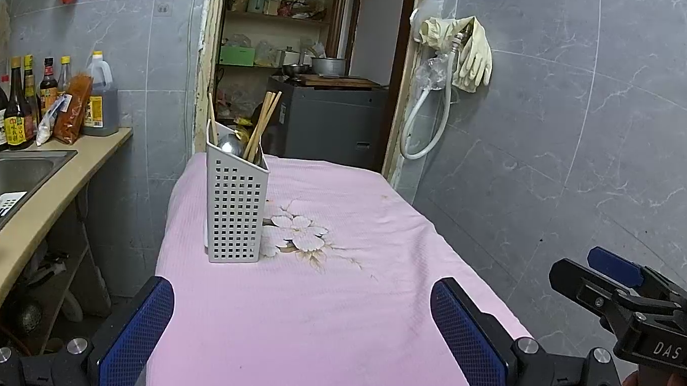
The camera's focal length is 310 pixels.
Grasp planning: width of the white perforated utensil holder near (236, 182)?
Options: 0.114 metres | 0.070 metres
0.070 metres

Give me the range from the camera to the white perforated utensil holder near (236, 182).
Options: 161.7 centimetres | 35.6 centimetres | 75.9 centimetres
35.6 centimetres

